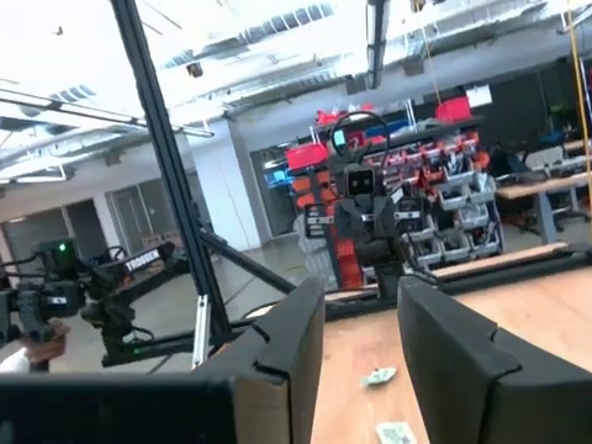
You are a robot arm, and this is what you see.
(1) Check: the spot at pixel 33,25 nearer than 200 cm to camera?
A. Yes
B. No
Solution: B
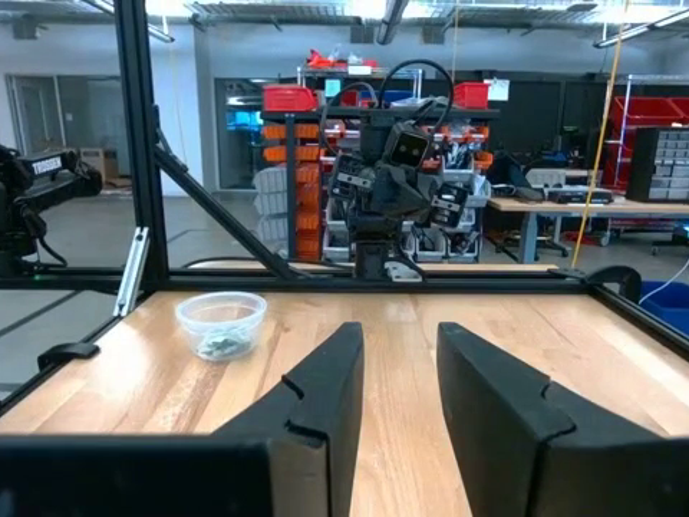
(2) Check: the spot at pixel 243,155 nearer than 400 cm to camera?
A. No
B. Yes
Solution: A
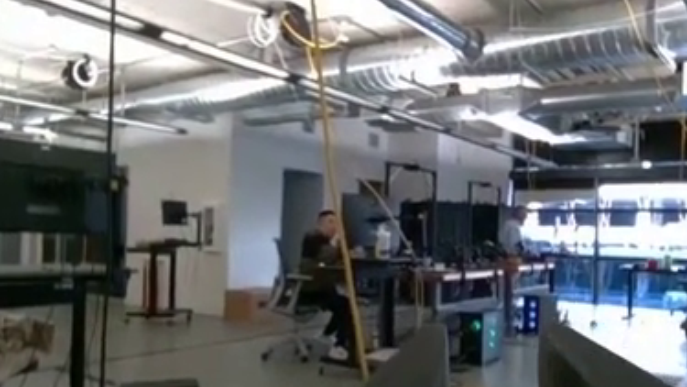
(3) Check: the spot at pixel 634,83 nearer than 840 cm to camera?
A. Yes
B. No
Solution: A
